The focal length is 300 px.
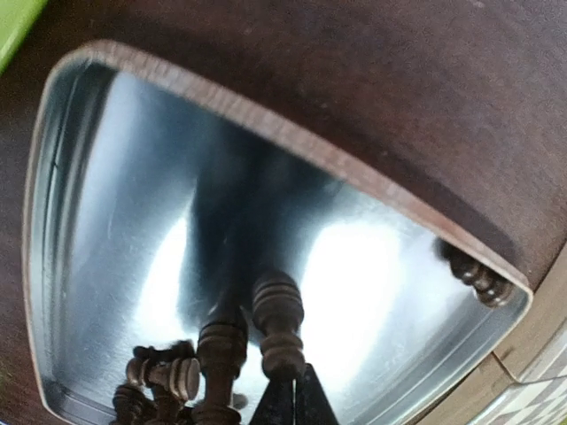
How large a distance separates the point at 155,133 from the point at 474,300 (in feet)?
0.41

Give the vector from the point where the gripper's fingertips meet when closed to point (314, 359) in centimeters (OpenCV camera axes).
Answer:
(0.8, 0.0, 1.2)

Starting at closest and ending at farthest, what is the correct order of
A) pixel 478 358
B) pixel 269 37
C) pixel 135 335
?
pixel 269 37 → pixel 135 335 → pixel 478 358

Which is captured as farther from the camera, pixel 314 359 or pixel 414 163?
pixel 314 359

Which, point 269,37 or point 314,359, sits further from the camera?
point 314,359

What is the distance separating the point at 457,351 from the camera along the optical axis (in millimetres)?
115

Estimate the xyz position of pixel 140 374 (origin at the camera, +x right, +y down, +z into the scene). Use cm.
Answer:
(-5.6, 5.7, 9.1)

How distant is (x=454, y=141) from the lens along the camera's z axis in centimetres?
7.5

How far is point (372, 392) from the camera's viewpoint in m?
0.12

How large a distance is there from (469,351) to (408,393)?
0.04m

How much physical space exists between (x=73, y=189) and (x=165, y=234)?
3.0cm

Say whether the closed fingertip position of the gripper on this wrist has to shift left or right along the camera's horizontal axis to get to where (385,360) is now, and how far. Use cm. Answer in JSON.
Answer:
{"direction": "right", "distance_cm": 3.8}

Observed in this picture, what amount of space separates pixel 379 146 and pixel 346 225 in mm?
23

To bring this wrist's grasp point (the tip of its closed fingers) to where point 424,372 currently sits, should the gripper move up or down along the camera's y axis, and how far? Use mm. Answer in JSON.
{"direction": "down", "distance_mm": 19}

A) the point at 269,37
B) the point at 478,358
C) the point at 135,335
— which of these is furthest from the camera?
the point at 478,358

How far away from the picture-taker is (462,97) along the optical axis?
6.9cm

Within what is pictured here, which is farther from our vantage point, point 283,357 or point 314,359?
point 314,359

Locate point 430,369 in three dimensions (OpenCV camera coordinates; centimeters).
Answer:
(6.6, 7.1, 12.0)

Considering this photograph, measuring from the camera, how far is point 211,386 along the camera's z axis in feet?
0.24

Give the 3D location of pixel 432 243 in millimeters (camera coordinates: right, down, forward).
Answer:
(44, 7, 87)

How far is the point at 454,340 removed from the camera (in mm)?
112

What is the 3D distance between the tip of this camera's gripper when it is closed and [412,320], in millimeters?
48

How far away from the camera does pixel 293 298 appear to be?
8.3cm

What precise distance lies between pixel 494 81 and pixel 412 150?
36 mm

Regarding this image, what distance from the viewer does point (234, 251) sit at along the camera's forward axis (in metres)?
0.08

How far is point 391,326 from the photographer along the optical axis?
10.1 centimetres
